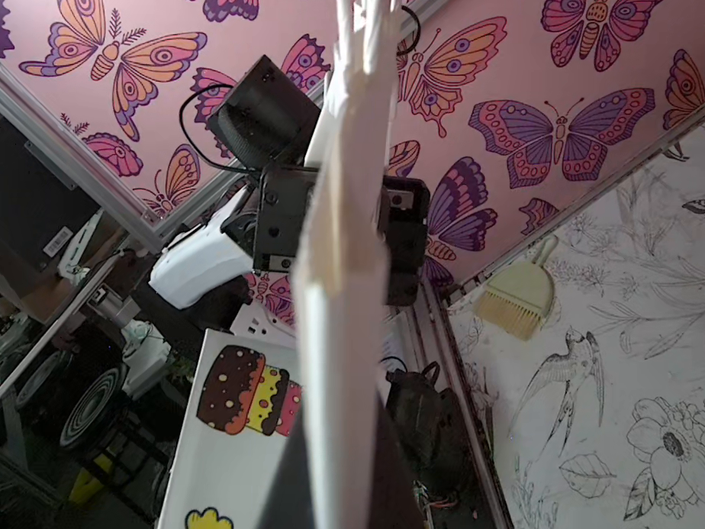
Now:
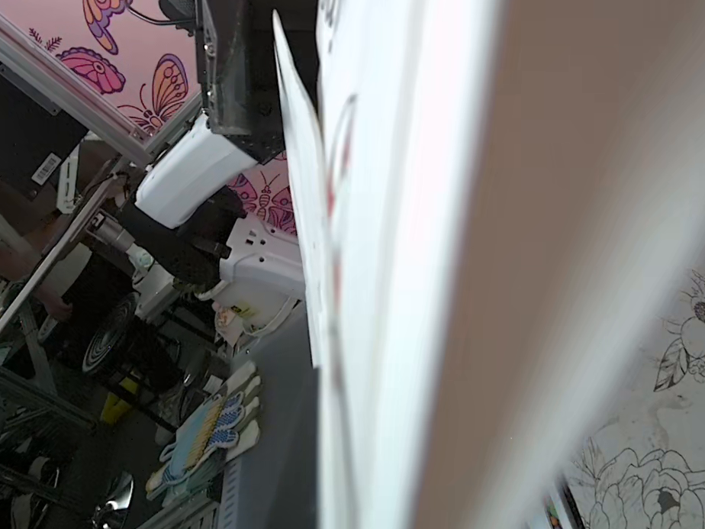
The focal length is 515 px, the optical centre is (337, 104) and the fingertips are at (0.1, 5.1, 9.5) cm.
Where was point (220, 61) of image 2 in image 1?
[265, 215]
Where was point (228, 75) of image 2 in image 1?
[266, 222]
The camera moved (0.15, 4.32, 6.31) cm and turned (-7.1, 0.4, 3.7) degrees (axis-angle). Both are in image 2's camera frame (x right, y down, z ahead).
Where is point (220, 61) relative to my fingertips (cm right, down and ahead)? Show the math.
In image 1: (265, 215)
Lens distortion: small, but non-square pixels can throw off triangulation
Estimated depth ≈ 23.8 cm
Right of the camera = (x - centre x) * depth / focal length = (220 - 337) * 23.8 / 515 = -5.4 cm
Down from the camera = (y - centre y) * depth / focal length = (61 - 104) * 23.8 / 515 = -2.0 cm
From the fingertips = (right, down, depth) - fingertips = (-5.4, -2.0, 23.8) - (0.1, 5.1, 9.5) = (-5.5, -7.1, 14.3) cm
Between the fingers? no
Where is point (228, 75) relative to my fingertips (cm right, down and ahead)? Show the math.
In image 1: (266, 222)
Lens distortion: small, but non-square pixels can throw off triangulation
Estimated depth ≈ 24.3 cm
Right of the camera = (x - centre x) * depth / focal length = (228 - 337) * 24.3 / 515 = -5.1 cm
Down from the camera = (y - centre y) * depth / focal length = (75 - 104) * 24.3 / 515 = -1.4 cm
From the fingertips = (right, down, depth) - fingertips = (-5.1, -1.4, 24.3) - (0.1, 5.1, 9.5) = (-5.2, -6.5, 14.8) cm
Between the fingers? no
